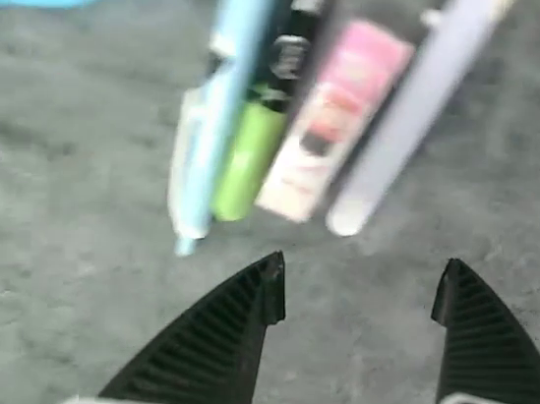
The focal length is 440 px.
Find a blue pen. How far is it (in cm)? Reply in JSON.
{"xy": [210, 109], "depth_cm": 13.5}
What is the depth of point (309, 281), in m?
0.165
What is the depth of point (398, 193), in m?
0.147
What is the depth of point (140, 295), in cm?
17.2
